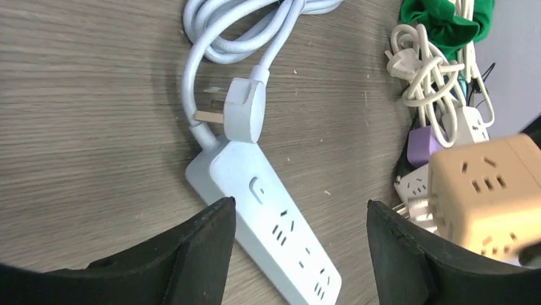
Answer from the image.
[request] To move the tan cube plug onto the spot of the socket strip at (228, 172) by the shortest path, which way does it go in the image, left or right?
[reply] Left
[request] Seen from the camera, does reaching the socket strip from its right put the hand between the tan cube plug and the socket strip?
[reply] Yes
